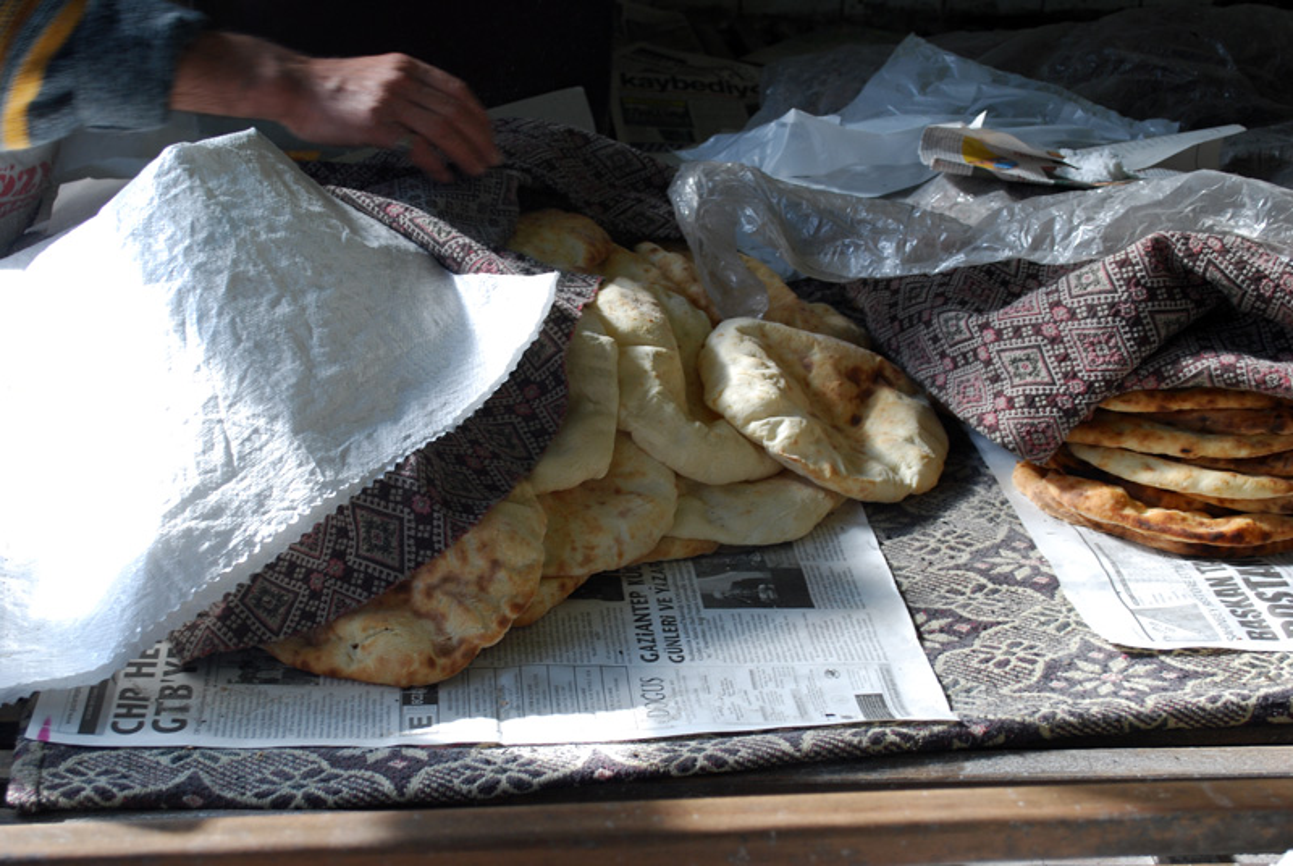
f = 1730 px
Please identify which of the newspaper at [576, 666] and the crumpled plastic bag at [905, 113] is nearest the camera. It looks like the newspaper is nearer.
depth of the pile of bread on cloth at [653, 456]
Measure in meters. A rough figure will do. Roughly 1.13 m from the viewpoint.
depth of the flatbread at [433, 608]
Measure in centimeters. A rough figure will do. The depth is 102 cm.
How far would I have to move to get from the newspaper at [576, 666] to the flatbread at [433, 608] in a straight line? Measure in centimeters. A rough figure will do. 9 cm
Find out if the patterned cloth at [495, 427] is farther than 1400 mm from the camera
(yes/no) No
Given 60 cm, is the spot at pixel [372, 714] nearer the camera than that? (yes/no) No
